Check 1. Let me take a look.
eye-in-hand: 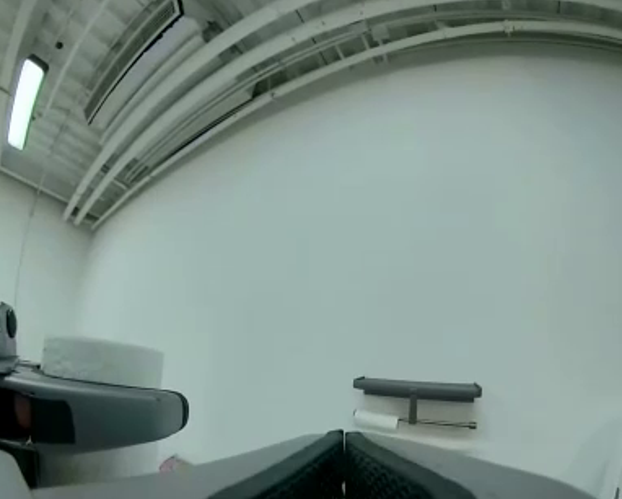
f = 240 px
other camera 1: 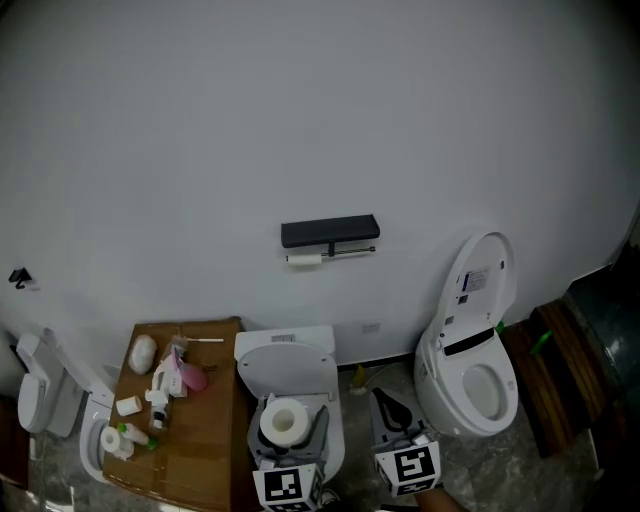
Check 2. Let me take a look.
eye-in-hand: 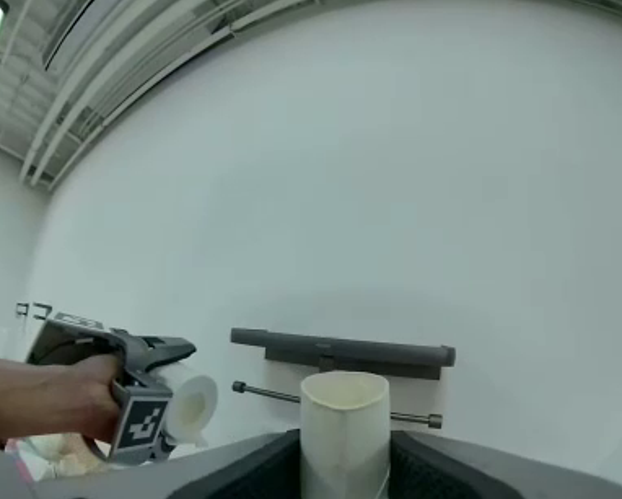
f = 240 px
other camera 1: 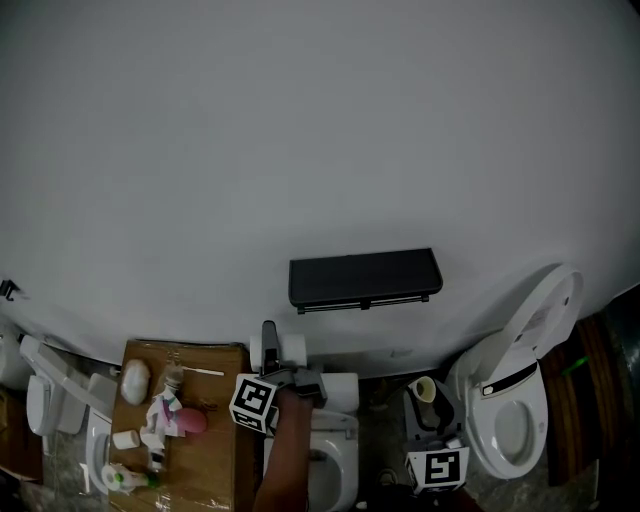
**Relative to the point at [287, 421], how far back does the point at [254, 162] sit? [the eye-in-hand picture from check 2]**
29.1 centimetres more distance.

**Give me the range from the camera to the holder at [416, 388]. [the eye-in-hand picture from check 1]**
45.6 centimetres or so.

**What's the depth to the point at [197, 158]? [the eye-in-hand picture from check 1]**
184.4 centimetres, roughly.

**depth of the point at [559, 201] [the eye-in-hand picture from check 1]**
It's roughly 55.5 centimetres from the lens.

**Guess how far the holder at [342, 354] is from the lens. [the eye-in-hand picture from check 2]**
25.7 centimetres, roughly.

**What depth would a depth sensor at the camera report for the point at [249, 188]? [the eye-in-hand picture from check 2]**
Depth: 58.4 centimetres.

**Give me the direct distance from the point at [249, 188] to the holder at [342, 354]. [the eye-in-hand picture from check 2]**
That's roughly 45.4 centimetres.

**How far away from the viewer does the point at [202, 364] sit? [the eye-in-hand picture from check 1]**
Somewhere near 94.9 centimetres.

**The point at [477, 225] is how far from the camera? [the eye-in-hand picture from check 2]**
The depth is 34.9 centimetres.

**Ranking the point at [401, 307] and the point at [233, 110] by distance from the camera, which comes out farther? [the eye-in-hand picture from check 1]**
I'd go with the point at [233, 110].

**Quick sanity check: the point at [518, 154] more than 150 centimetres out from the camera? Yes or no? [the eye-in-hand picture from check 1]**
no

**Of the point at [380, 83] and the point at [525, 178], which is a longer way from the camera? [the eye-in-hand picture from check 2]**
The point at [380, 83] is more distant.

